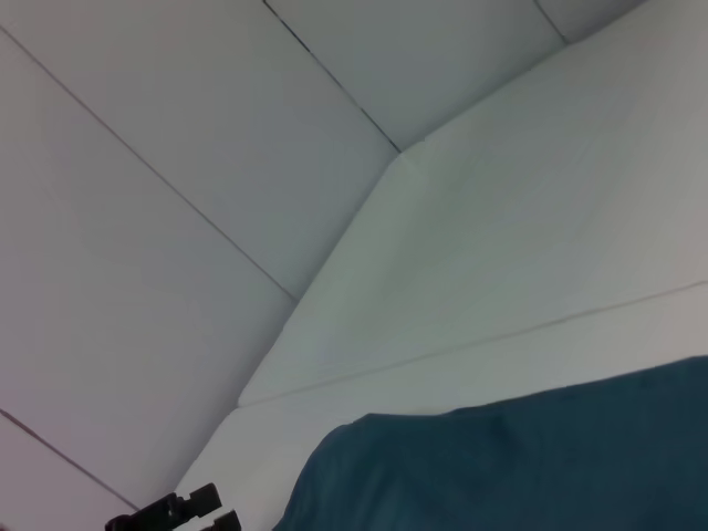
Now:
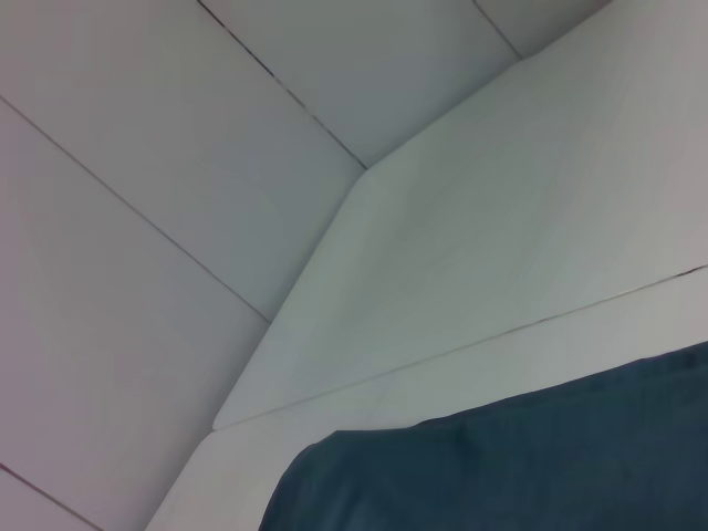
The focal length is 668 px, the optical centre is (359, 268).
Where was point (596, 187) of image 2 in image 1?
[648, 178]
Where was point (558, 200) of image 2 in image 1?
[606, 190]
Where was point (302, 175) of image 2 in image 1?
[335, 155]
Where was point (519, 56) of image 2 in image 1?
[566, 42]
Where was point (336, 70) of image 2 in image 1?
[376, 49]
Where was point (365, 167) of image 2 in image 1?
[399, 150]
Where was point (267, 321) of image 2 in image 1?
[294, 299]
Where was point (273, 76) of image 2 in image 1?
[311, 54]
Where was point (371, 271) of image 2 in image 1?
[404, 255]
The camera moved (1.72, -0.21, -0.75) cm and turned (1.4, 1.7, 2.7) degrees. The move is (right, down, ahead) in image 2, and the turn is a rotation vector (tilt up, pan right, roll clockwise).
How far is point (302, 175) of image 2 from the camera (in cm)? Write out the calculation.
Same point in image 1: (335, 155)
Lens distortion: small
With the camera's turn undone = (335, 155) rotated by (-1.4, -1.7, -2.7) degrees = (310, 173)
Disparity in x = 310 - 302 = 8 px, too small to triangulate
Depth by eye: about 123.4 cm
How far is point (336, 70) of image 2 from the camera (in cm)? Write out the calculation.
Same point in image 1: (376, 49)
Lens distortion: small
With the camera's turn undone = (376, 49) rotated by (-1.4, -1.7, -2.7) degrees = (346, 67)
Disparity in x = 346 - 336 = 10 px
Pixels from centre = 346 - 359 = -13 px
Depth = (focal length * move right - pixels from centre * move ahead) / disparity = (668 * 1.72 - (-13) * (-0.75)) / 10 = (1148.96 - 9.75) / 10 = 1139.21 / 10 = 113.9 cm
